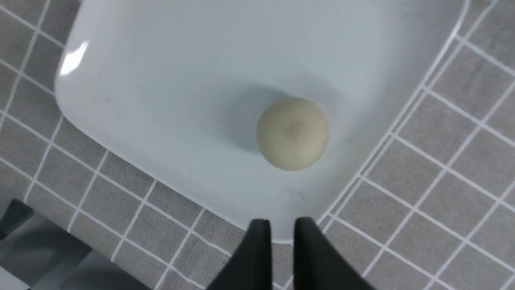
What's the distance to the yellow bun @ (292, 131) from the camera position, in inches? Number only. 9.4
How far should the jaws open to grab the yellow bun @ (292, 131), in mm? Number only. 51
